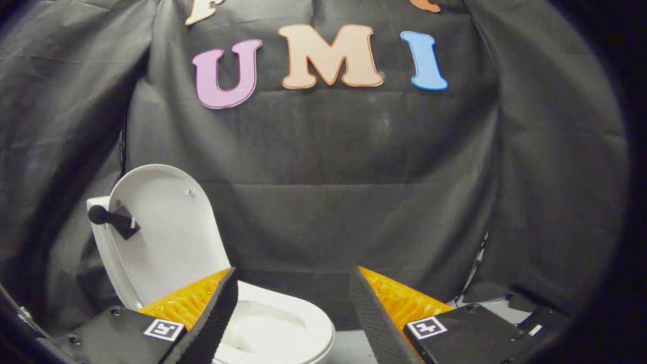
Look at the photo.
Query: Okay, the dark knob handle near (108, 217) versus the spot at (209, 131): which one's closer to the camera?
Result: That would be the dark knob handle near (108, 217).
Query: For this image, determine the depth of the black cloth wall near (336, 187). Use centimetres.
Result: About 77.3 cm.
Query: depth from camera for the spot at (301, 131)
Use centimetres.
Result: I'd say 74.4 cm.
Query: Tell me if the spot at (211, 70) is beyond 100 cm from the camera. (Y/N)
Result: N
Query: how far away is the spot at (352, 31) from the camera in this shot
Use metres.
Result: 0.635 m.
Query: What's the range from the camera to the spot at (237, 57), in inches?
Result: I'd estimate 27.3 in.
